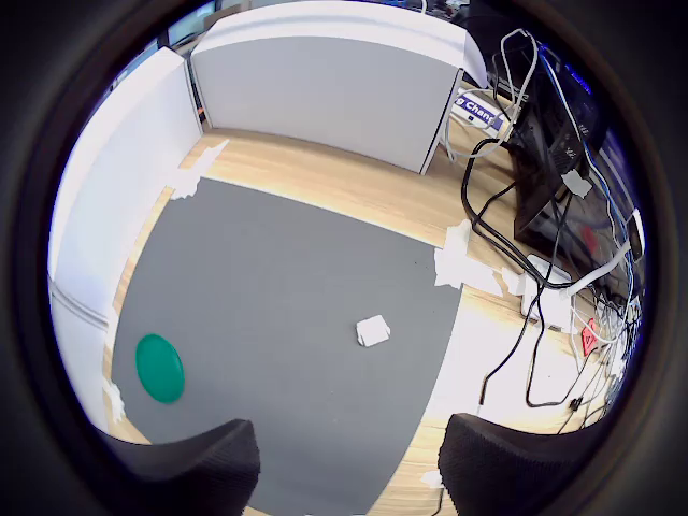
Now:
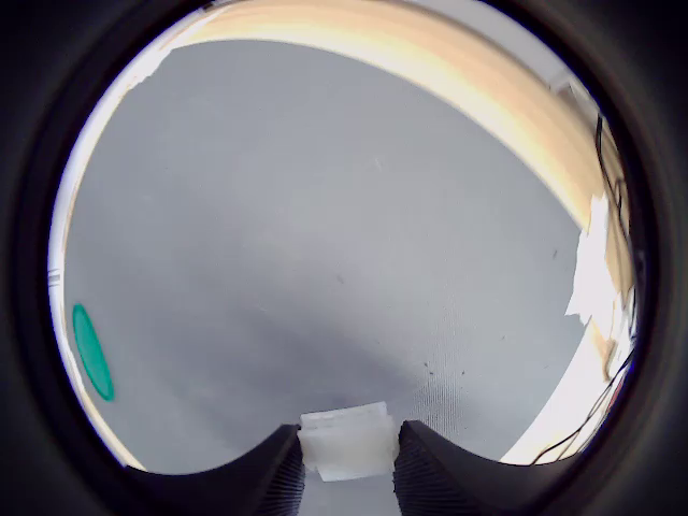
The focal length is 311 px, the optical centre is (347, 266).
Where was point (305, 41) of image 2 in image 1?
[290, 192]
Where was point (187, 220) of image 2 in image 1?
[257, 278]
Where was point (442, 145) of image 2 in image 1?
[352, 235]
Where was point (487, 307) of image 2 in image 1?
[383, 290]
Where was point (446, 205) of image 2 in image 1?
[356, 257]
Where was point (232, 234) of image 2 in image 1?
[280, 280]
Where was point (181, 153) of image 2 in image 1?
[246, 250]
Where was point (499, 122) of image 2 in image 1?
[377, 215]
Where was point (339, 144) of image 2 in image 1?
[314, 243]
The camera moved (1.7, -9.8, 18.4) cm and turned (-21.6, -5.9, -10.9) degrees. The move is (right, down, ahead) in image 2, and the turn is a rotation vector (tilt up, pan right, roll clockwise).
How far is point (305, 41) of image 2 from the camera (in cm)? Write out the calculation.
Match in image 1: (290, 192)
Lens distortion: too large to triangulate
Depth ≈ 10.4 cm
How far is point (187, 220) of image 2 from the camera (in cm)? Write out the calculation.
Match in image 1: (257, 278)
Lens distortion: too large to triangulate
Depth ≈ 11.1 cm
